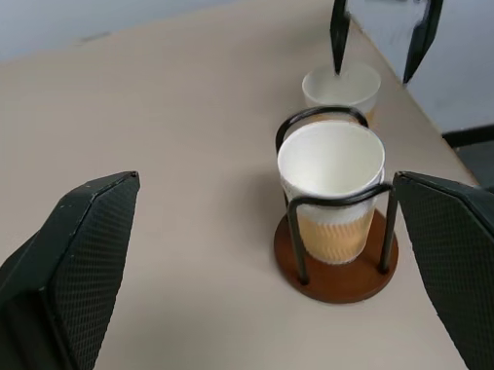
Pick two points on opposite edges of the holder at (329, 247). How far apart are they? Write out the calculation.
True span ≈ 9.7 cm
Edges: (276, 255), (395, 238)
Apparent span = √((395 - 276)² + (255 - 238)²) = 120 px
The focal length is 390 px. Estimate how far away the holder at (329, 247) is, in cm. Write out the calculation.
Depth = focal length × true span / apparent span = 390 × 9.7 / 120 = 31.5 cm
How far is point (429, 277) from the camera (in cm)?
8.7
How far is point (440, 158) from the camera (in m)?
0.370
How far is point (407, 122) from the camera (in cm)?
40.8
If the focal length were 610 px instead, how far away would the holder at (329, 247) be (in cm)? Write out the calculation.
Depth = focal length × true span / apparent span = 610 × 9.7 / 120 = 49.3 cm
